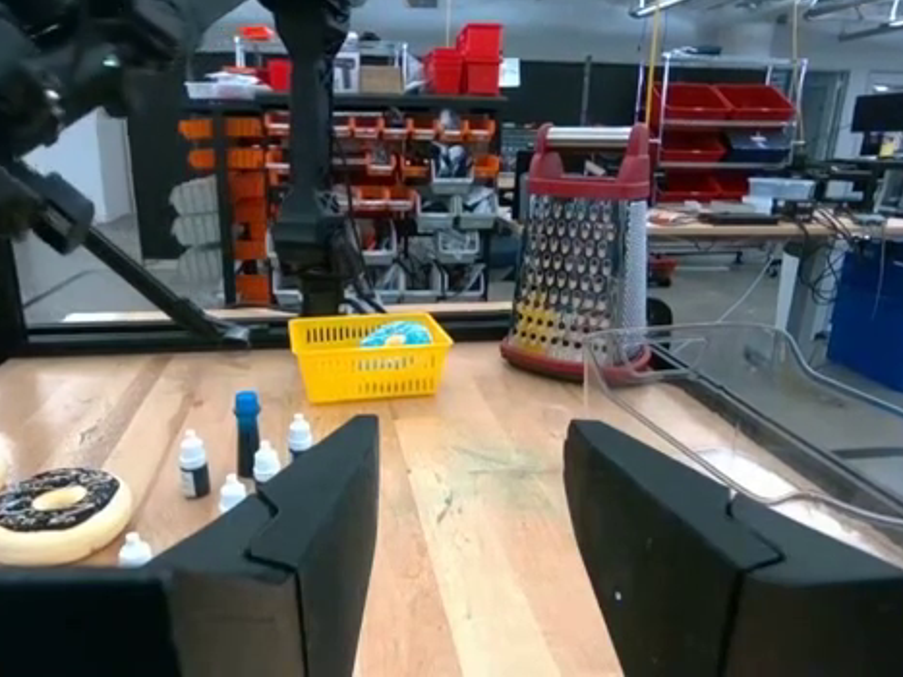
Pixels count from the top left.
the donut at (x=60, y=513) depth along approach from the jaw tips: 8.5 in
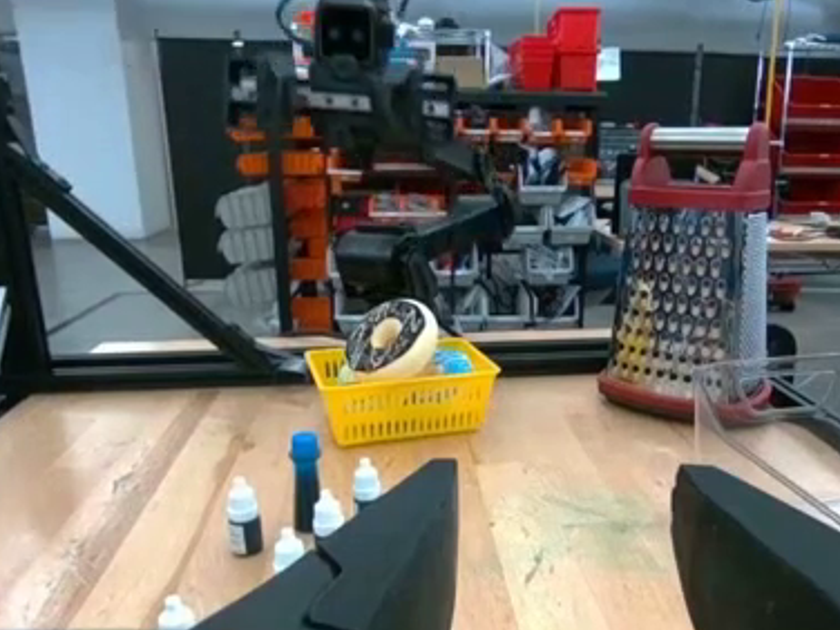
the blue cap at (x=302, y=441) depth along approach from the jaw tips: 12.4 in
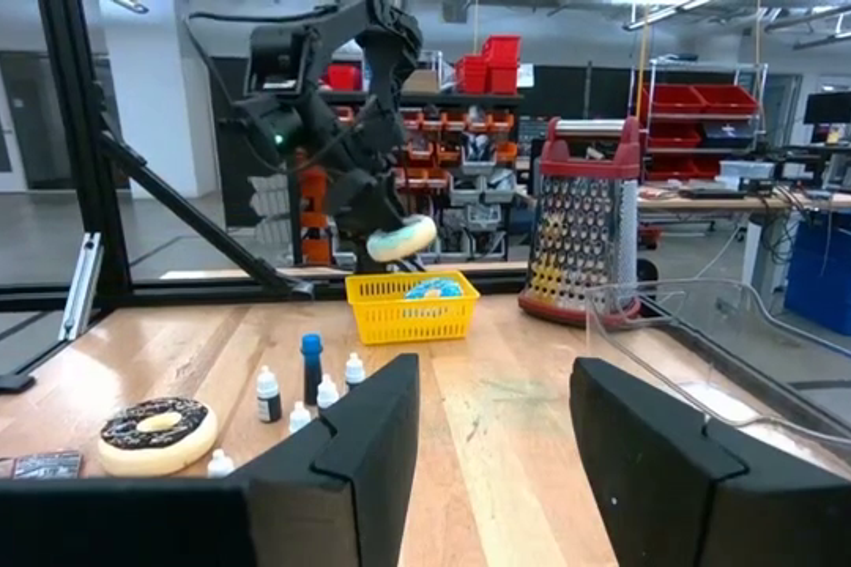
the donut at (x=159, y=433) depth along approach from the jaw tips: 8.5 in
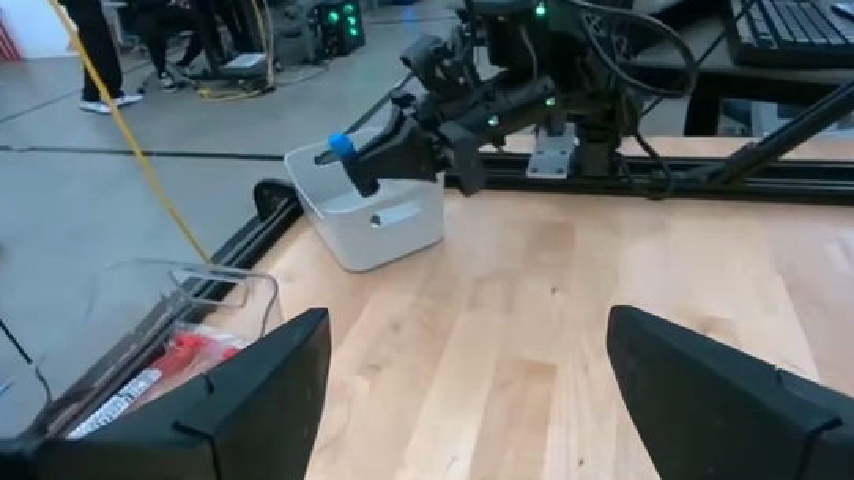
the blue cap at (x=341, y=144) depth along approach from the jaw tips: 14.5 in
